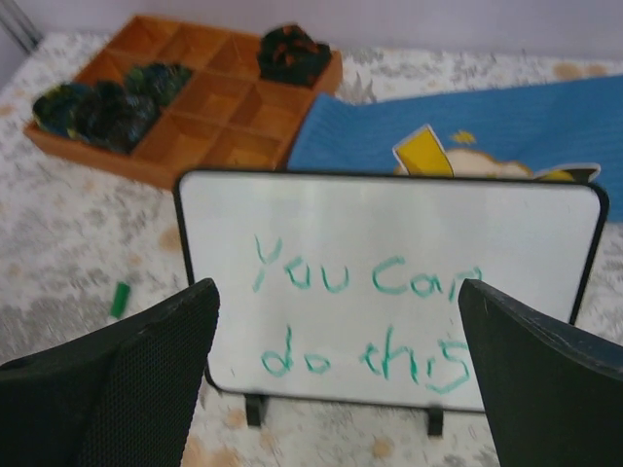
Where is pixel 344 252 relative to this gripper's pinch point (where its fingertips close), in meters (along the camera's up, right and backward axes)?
(0.006, 0.014, -0.158)

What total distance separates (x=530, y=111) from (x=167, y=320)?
55.7cm

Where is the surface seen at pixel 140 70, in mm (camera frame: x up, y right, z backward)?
(214, -223, -569)

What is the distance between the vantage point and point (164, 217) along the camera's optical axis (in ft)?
1.74

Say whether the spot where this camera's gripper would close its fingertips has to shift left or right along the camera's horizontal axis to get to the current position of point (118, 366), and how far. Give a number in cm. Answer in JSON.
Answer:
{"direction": "left", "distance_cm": 4.8}

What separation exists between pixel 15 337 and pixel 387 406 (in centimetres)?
40.5

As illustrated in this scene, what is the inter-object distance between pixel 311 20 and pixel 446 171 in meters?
0.32

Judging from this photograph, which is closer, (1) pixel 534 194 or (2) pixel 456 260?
(1) pixel 534 194

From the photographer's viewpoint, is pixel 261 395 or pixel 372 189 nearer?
pixel 372 189

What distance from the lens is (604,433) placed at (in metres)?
0.07

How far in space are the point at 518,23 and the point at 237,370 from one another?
57.7 cm

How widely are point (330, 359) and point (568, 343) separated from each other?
0.913 ft

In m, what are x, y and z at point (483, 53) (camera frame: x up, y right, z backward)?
(0.269, 0.257, -0.611)

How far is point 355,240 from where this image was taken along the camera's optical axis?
301 millimetres

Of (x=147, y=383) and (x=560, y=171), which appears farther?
(x=560, y=171)

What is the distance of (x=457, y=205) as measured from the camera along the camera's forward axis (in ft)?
0.91

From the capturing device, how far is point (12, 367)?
7.5 cm

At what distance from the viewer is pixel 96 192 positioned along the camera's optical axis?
1.851 feet

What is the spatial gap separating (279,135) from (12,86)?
0.46 metres

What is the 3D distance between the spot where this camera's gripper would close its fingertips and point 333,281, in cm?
17.0

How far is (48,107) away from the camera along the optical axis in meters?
0.57

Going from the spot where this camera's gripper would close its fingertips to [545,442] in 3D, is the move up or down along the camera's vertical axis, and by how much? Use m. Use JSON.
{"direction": "down", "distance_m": 0.024}

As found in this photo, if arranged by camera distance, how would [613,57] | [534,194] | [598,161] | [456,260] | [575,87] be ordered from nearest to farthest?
[534,194], [456,260], [598,161], [575,87], [613,57]

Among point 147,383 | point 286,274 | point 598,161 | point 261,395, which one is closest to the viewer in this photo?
point 147,383

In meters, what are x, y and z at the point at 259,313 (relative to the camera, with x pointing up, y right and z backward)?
(-0.065, -0.041, -0.342)

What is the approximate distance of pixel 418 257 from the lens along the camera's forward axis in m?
0.30

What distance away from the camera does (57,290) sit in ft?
1.63
